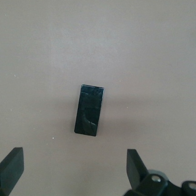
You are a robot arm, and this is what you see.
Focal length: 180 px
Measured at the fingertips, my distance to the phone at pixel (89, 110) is 39 centimetres.
